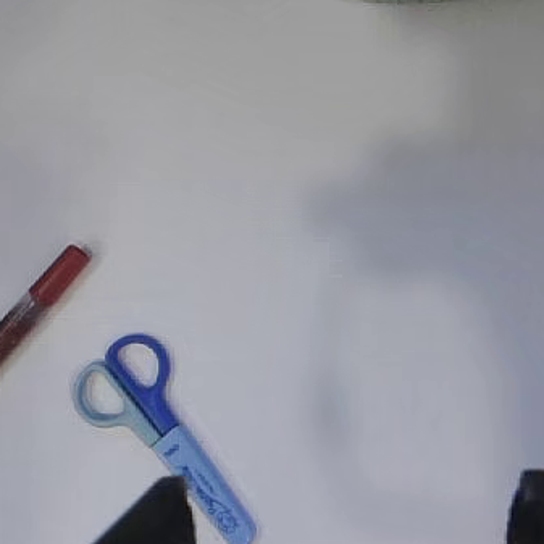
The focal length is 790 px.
Question: Should the end effector go left or right so it's aligned with the blue scissors near (165, 438)?
Answer: left

Question: How far in front of the end effector tip, along its axis, is the blue scissors near (165, 438)?
Answer: 24.1 cm

